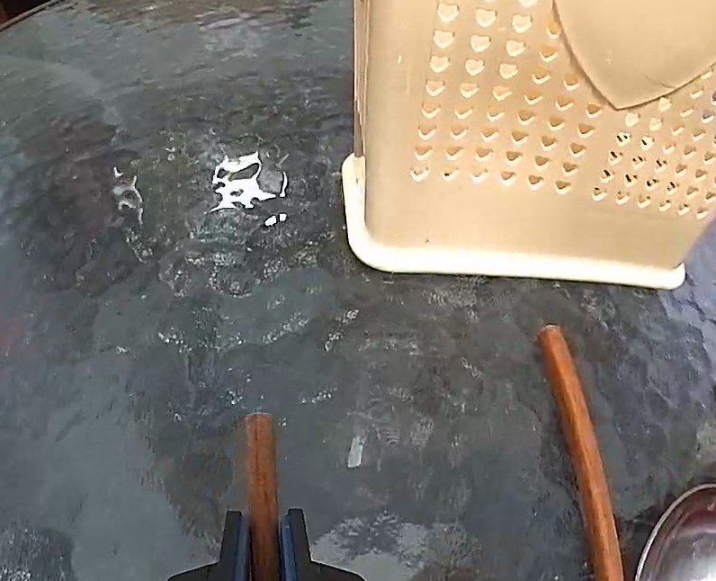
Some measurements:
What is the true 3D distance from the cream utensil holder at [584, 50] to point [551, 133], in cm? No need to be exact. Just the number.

3

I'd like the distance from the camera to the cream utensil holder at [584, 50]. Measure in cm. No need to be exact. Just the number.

12

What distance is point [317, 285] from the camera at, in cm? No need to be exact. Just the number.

18

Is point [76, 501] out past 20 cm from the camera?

no

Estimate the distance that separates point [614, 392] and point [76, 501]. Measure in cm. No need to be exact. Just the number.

16

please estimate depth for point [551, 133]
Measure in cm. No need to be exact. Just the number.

14

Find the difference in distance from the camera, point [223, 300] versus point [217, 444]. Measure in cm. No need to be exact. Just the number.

3

